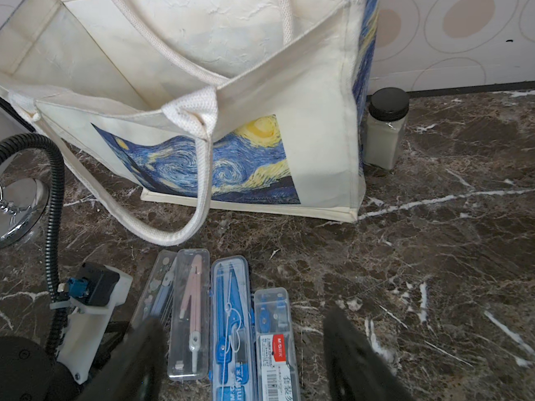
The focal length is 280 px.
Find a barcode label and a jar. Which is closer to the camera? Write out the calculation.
Barcode label: at (275, 370), depth ≈ 28.7 cm
Jar: at (388, 104), depth ≈ 32.6 cm
Depths: 28.7 < 32.6
Closer: barcode label
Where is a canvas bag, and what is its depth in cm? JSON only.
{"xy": [149, 58], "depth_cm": 38.5}
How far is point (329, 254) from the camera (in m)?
0.353
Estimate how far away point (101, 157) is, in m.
0.387
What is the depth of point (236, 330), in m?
0.321
